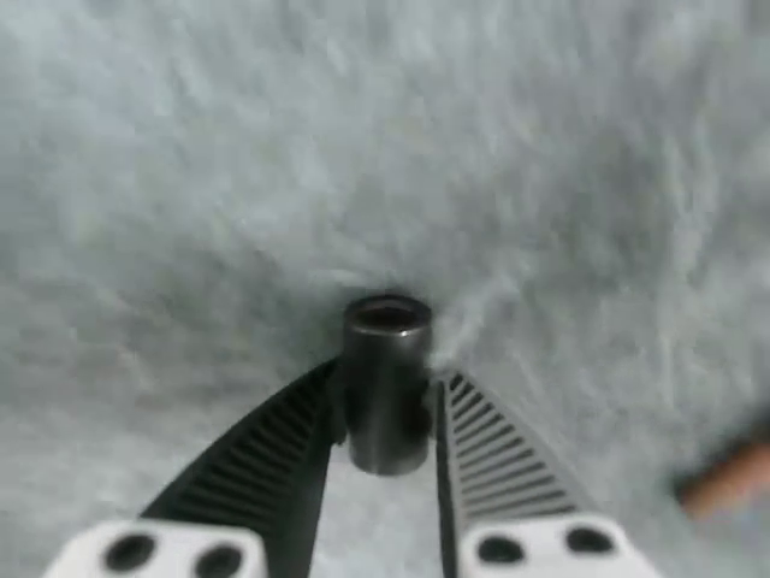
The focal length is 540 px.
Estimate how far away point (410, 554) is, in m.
0.154
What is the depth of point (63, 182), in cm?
9.7
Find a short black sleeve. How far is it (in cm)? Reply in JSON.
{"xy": [386, 349], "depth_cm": 10.2}
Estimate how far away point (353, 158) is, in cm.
9.5
